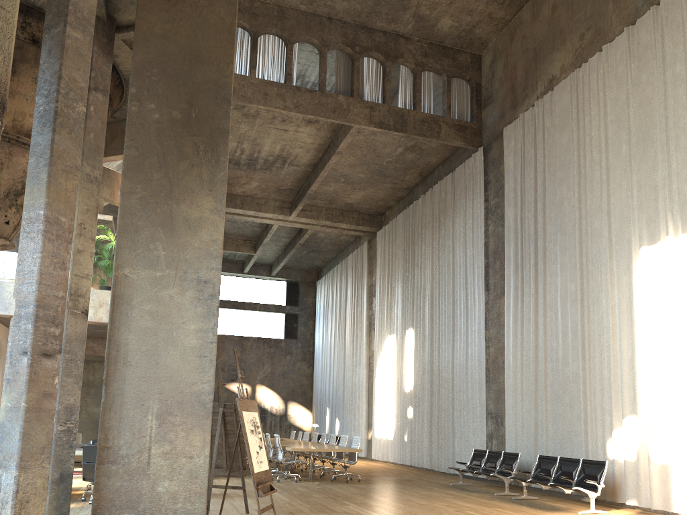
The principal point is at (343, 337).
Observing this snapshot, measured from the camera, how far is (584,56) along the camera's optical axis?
1223cm

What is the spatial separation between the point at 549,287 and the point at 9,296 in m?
11.3

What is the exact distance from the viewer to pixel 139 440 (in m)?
5.92

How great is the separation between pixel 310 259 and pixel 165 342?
2346 centimetres

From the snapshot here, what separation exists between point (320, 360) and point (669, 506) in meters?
21.0

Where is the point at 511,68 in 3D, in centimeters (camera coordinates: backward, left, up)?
(-1484, -423, 676)

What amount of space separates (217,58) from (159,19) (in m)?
0.73

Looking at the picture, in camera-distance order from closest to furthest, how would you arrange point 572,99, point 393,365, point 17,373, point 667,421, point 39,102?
point 17,373 → point 39,102 → point 667,421 → point 572,99 → point 393,365

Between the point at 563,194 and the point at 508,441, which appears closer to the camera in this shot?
the point at 563,194

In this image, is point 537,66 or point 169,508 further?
point 537,66

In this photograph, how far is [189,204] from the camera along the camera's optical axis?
6.39 metres

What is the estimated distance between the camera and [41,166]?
532cm

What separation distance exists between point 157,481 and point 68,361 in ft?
6.61

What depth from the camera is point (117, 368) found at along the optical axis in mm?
5948

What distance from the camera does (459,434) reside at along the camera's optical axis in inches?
614

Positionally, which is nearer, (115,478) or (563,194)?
(115,478)

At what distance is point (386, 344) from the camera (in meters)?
21.0

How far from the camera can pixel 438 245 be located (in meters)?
17.6

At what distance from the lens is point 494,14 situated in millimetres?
14760

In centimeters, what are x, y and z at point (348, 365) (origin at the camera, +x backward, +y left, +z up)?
(-2494, -21, -121)

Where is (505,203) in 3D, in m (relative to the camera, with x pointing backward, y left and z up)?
(-14.34, -3.94, 3.25)

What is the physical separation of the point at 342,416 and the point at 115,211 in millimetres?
12089

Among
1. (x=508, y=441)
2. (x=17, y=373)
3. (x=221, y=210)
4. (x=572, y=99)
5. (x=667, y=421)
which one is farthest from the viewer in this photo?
(x=508, y=441)
